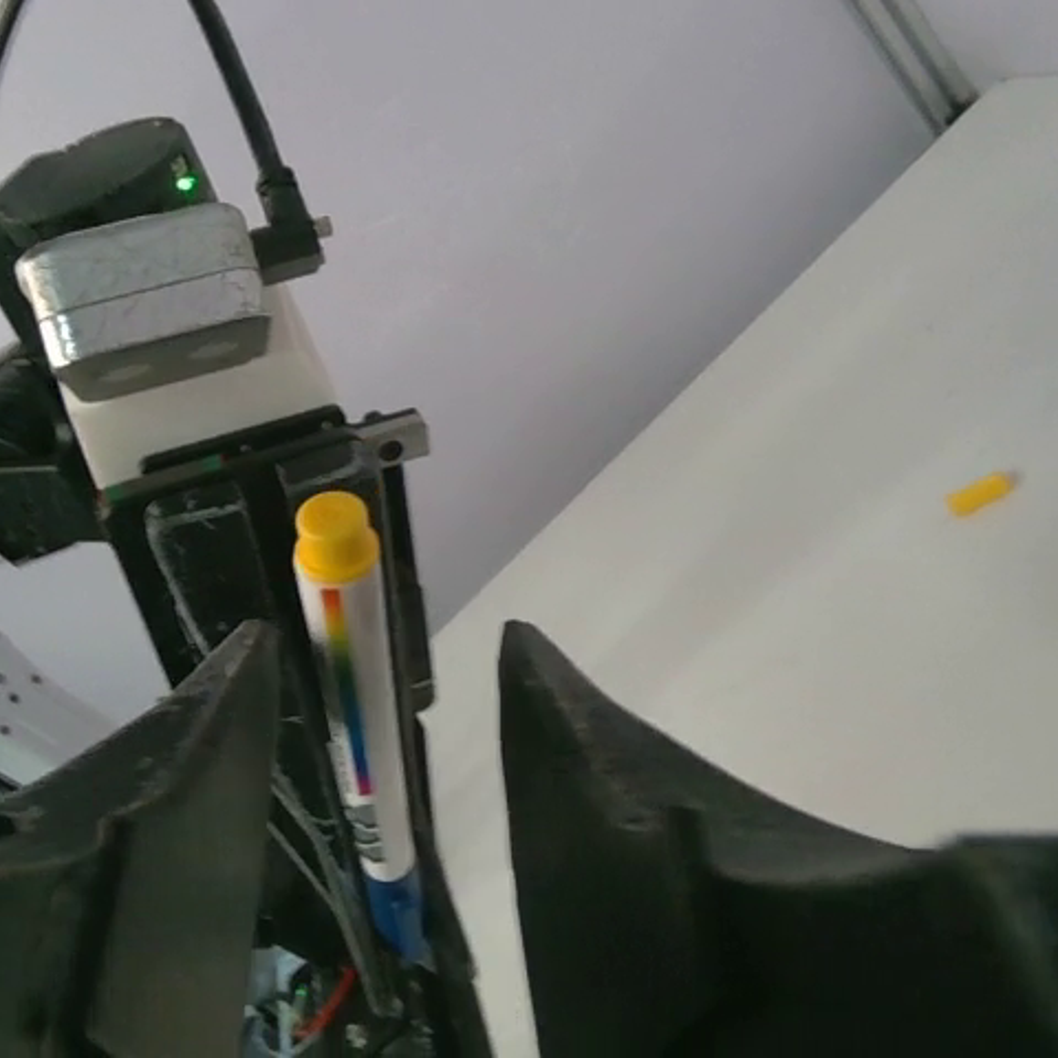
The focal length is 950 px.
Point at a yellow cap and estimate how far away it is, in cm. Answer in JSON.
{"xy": [336, 541], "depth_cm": 12.0}
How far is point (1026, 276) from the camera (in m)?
0.587
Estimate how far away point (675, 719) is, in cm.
57.8
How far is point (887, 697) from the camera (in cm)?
47.8
